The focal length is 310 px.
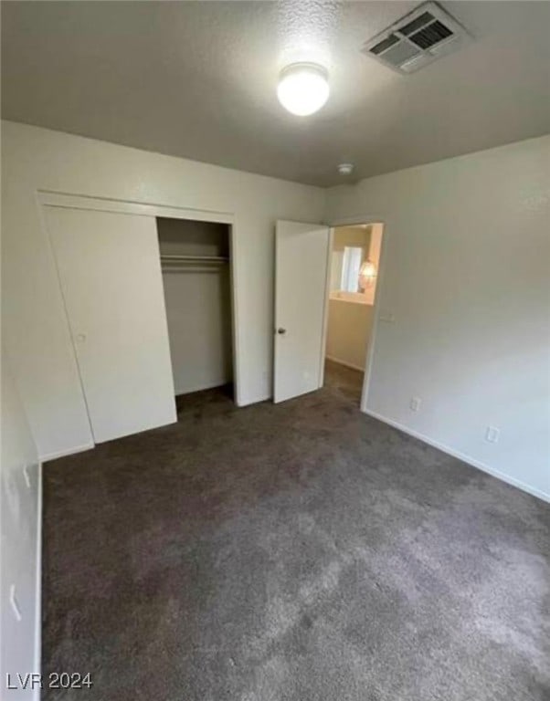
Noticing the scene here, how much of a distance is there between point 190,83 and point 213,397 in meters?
3.02

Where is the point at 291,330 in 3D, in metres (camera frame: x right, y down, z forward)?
(0.19, -0.23, 3.60)

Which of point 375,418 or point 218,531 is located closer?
point 218,531

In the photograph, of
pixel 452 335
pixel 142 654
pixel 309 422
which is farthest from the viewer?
pixel 309 422

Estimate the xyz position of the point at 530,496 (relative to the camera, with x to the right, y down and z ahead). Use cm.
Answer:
(188, 108, 231)

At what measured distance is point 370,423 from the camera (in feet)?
10.9

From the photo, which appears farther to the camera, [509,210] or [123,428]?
[123,428]

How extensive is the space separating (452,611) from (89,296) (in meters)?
3.05

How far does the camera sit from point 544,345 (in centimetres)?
218

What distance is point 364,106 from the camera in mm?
1758

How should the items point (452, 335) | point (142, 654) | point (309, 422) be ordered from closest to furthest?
point (142, 654) < point (452, 335) < point (309, 422)

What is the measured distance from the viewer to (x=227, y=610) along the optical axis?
1.50m

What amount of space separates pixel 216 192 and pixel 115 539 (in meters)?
2.82

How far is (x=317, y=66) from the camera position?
140 cm

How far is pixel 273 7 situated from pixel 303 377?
10.6ft

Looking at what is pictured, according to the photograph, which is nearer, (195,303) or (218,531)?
(218,531)

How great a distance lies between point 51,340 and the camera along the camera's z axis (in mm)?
2393

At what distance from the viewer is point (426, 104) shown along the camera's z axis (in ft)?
5.64

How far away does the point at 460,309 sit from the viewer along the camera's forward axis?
2.61 meters

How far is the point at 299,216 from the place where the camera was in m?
3.54

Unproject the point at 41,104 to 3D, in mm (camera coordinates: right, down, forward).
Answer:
(-1317, -1389, 1771)

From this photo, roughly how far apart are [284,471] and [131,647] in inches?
54.8

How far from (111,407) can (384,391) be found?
2.67 m
